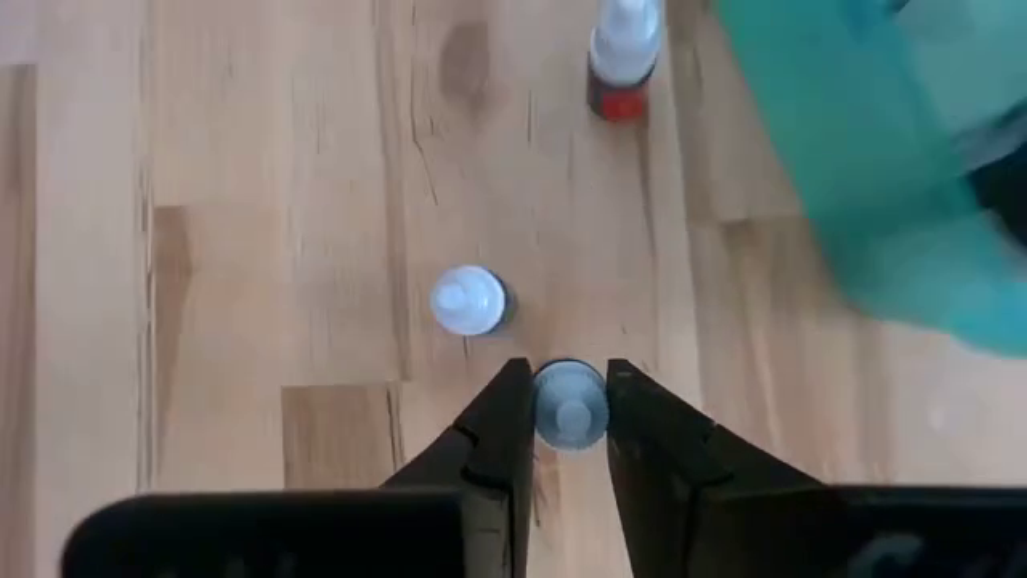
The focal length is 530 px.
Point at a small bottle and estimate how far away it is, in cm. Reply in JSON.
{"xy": [629, 29], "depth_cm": 12.4}
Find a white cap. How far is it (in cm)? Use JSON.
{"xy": [469, 296], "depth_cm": 12.0}
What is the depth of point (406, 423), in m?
0.165
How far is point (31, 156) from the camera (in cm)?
18.5
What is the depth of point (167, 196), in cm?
17.8
